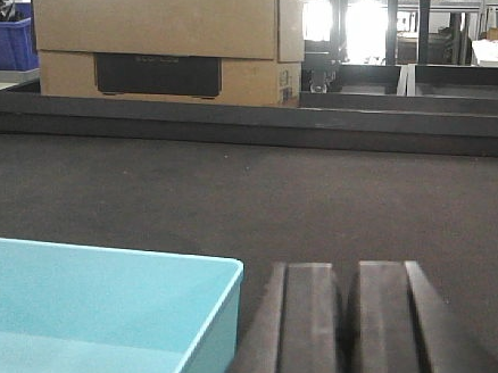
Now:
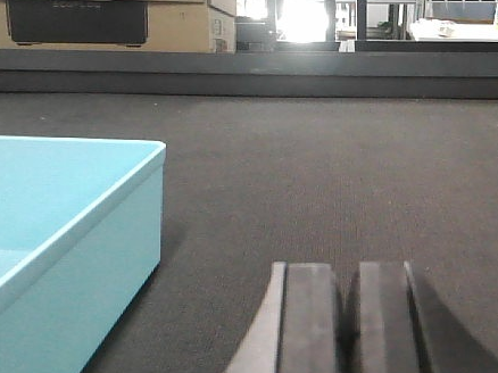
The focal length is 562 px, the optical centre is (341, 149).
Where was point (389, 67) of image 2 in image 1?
[450, 126]
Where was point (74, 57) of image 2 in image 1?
[153, 108]
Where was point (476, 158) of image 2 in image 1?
out of view
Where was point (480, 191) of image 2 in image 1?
out of view
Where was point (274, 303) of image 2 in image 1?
on the gripper
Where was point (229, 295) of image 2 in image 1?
out of view
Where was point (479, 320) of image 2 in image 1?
out of view
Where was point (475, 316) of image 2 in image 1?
out of view
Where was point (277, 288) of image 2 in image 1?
on the gripper
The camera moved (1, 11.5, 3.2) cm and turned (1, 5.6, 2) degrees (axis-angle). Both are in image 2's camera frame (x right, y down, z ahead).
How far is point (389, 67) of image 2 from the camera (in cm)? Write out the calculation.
Same point in image 1: (450, 126)
Lens distortion: small
Without the rotation = (450, 126) rotated by (-1, -5.6, -2) degrees = (393, 133)
Disparity in y = 133 - 67 = 66 px
Pixels from centre = 133 - 149 = -16 px
Depth = (focal length · move down - pixels from centre · move ahead) / disparity = (562 · 11.5 - (-16) · 3.2) / 66 = (6463 - (-51.2)) / 66 = 6514.2 / 66 = 98.7 cm
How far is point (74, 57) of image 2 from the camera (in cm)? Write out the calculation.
Same point in image 1: (153, 108)
Lens distortion: small
Without the rotation = (153, 108) rotated by (-1, -5.6, -2) degrees = (89, 124)
Disparity in y = 124 - 57 = 67 px
Pixels from centre = 124 - 149 = -25 px
Depth = (focal length · move down - pixels from centre · move ahead) / disparity = (562 · 11.5 - (-25) · 3.2) / 67 = (6463 - (-80)) / 67 = 6543 / 67 = 97.7 cm
